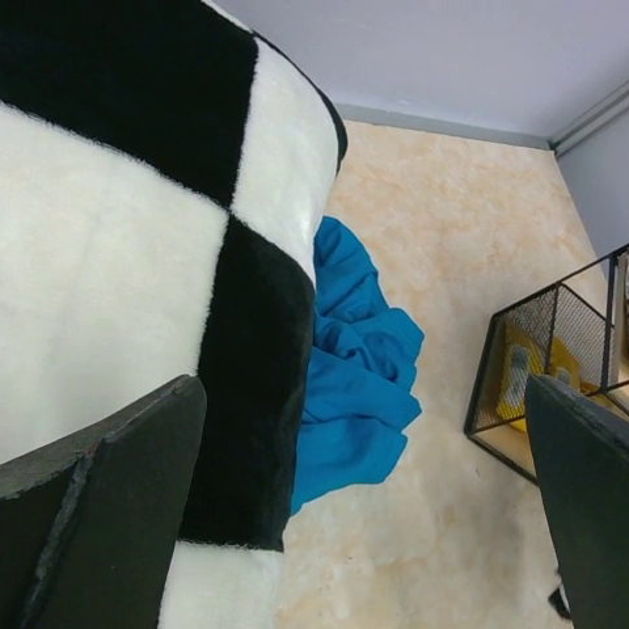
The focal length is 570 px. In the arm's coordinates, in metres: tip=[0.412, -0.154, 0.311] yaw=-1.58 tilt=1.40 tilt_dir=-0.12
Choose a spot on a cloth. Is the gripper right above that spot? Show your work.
Cloth: pixel (359, 405)
Going straight down, the gripper lands at: (214, 473)
Gap right in the image: about 0.149 m
Gap up in the image: about 0.094 m
Image right, in the arm's axes = (cos(yaw), sin(yaw)) = (cos(-1.58), sin(-1.58)) = (-0.009, -1.000)
Image up, in the arm's axes = (-sin(yaw), cos(yaw)) = (1.000, -0.009)
Move = gap right * image right + gap up * image up = 0.149 * (-0.009, -1.000) + 0.094 * (1.000, -0.009) = (0.093, -0.150) m
Goal = tip + move = (0.412, -0.154) + (0.093, -0.150) = (0.505, -0.304) m
Length of the move = sqrt(0.093^2 + (-0.150)^2) = 0.176 m
Lined up (within 0.02 m)? 0.176 >= 0.02, so no
